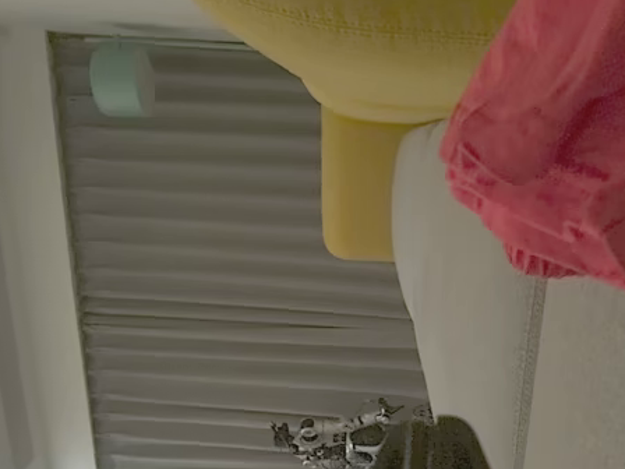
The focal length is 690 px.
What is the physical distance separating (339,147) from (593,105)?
2.840 m

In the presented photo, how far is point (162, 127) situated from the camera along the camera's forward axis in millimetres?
3997

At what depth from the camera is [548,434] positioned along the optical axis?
14.56 inches

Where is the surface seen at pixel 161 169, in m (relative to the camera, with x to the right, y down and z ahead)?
(-0.795, -0.324, 4.032)

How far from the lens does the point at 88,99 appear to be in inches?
158.46

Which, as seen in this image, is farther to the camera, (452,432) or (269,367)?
(269,367)

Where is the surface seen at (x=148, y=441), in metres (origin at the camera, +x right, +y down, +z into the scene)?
(-1.009, 1.265, 4.252)

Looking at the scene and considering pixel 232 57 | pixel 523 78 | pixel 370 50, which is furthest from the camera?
pixel 232 57

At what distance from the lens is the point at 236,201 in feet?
13.128

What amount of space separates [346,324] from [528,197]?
388.2 centimetres

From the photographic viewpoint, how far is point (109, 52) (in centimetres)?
335.6

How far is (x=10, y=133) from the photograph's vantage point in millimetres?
4009

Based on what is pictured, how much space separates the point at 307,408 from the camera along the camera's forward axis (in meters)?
4.111

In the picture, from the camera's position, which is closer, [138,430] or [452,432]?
[452,432]

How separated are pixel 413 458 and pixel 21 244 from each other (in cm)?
429.2

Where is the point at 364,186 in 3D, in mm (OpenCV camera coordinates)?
(227, -198, 3029)

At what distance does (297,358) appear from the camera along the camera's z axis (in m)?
4.076

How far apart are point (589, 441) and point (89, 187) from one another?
4.036 metres

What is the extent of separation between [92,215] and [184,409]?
47.57 inches

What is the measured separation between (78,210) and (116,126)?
510 mm

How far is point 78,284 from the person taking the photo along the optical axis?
164.05 inches

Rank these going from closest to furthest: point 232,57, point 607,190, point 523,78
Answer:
point 607,190 → point 523,78 → point 232,57

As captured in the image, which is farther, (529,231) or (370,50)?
(370,50)
